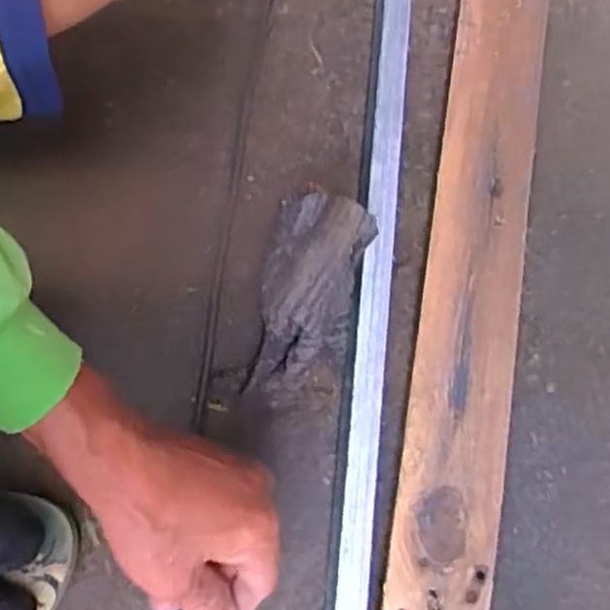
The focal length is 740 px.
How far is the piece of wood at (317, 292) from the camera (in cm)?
45.7
